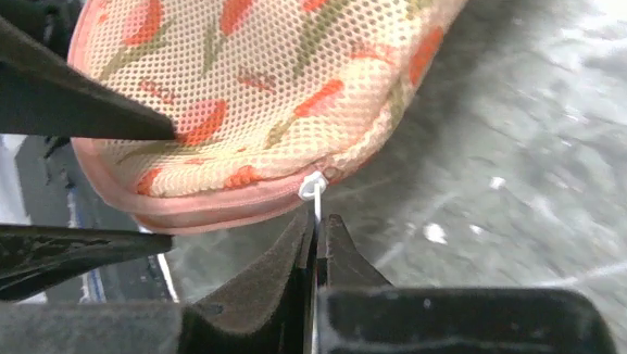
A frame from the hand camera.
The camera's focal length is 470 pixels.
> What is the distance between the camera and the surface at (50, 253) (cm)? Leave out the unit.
15
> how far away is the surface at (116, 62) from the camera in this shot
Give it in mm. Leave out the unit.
217
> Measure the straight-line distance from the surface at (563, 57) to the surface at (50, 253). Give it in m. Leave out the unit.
0.17
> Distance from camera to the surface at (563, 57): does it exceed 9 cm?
Yep.
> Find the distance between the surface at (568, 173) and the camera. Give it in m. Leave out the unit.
0.15
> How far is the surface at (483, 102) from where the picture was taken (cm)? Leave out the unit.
17
